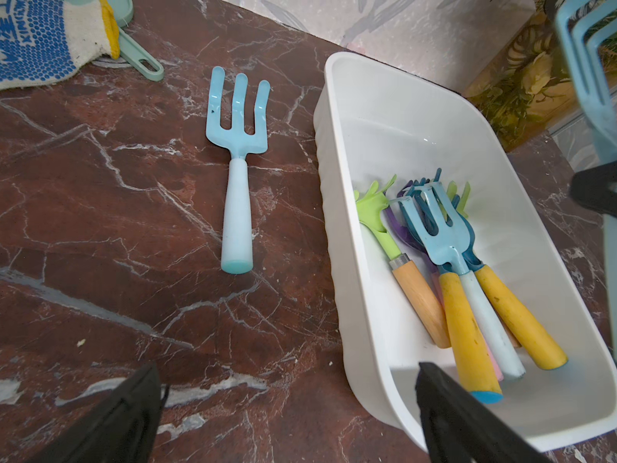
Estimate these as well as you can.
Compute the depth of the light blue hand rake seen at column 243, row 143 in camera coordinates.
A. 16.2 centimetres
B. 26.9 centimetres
B
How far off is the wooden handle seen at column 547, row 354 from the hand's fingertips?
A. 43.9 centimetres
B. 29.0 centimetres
B
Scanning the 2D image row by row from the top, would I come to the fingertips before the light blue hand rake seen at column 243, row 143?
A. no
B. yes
A
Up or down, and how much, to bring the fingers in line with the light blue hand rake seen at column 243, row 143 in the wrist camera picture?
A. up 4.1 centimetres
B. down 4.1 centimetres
A
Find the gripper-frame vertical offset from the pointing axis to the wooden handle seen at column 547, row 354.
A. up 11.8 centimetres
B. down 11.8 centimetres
B
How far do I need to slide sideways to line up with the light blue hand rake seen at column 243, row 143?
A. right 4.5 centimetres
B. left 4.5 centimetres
B
